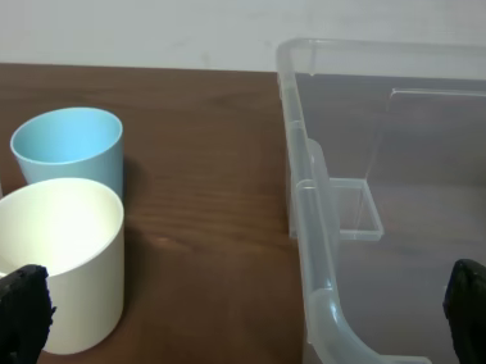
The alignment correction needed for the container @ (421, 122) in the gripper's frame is 15.4cm right and 7.1cm down.
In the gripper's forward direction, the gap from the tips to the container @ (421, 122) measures 25.2cm.
